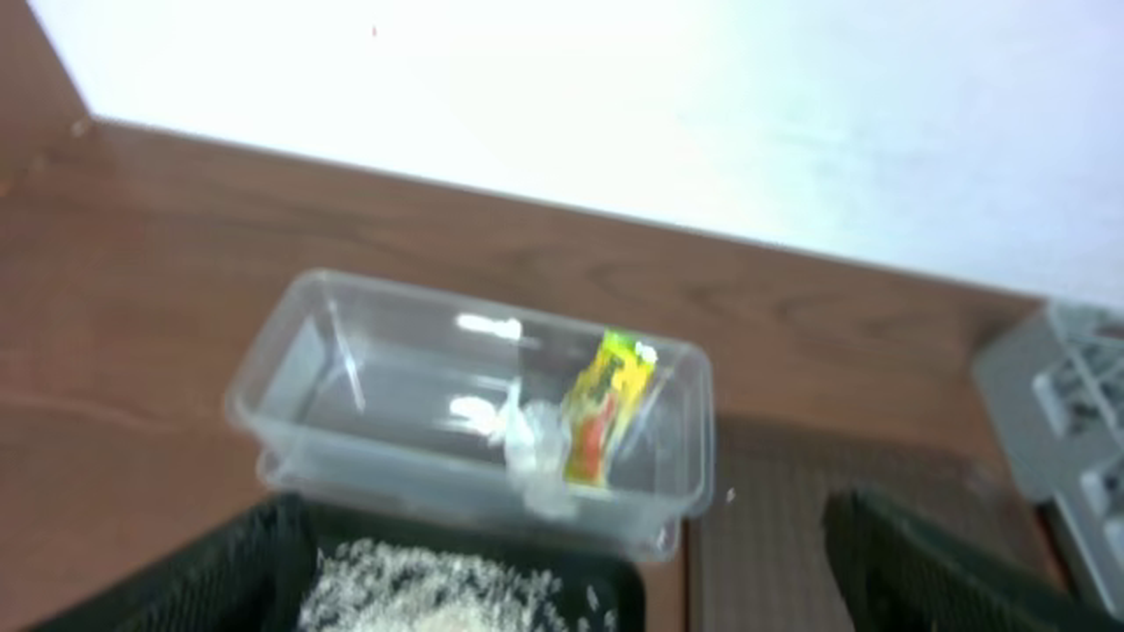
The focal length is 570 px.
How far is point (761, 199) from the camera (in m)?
0.624
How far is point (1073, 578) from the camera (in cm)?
45.5
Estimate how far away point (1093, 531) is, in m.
0.445
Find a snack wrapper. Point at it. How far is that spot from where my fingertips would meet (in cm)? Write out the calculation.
Where the fingertips would meet: at (560, 517), depth ≈ 9.5 cm
Snack wrapper: at (610, 385), depth ≈ 44.0 cm
Forward = object depth - fingertip depth = 44.0 - 9.5 = 34.5 cm
Right of the fingertips ≈ 3.5 cm
Down from the fingertips ≈ 1.9 cm
Straight-line distance = √(forward² + right² + down²) = √(34.5² + 3.5² + 1.9²) = 34.7 cm
